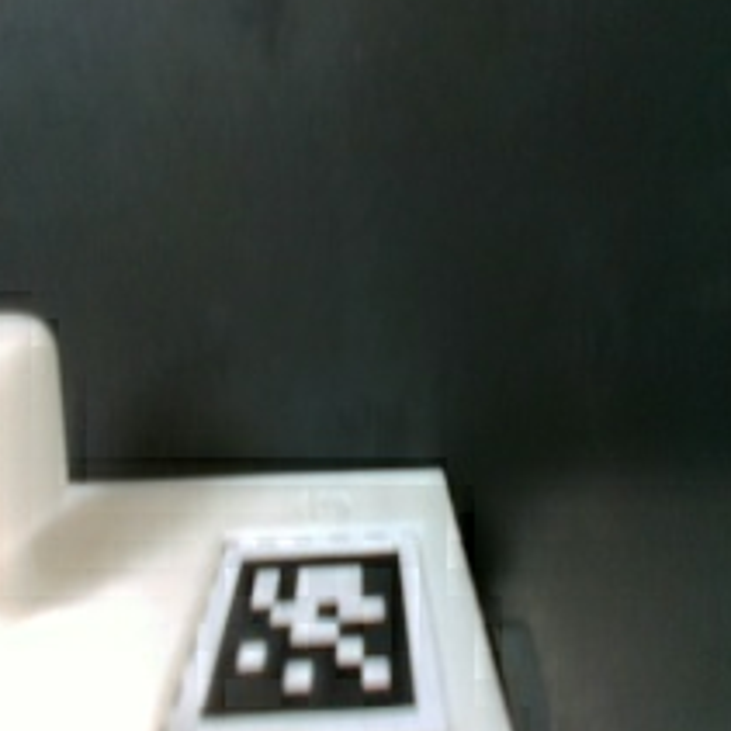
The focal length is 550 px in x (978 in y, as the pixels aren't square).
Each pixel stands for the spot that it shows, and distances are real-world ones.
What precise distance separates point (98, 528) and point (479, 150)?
0.064 m

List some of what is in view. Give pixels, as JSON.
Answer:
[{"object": "white block", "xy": [12, 455]}]

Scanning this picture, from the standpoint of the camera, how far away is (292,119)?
3.12 inches

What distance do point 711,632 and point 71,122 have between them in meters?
0.110

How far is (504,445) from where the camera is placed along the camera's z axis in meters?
0.086

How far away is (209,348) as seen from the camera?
0.085m

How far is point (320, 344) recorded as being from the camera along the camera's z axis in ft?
0.276

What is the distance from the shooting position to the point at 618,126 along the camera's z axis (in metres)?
0.078

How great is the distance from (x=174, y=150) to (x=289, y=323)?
0.071 feet

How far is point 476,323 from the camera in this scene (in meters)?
0.083

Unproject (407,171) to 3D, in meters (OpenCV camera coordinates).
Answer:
(0.006, -0.016, 0.080)

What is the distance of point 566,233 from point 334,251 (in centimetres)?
3.4

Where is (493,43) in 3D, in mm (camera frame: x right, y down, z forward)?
(18, -26, 77)

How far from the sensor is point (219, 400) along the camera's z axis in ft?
0.282

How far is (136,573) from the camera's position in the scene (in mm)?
74
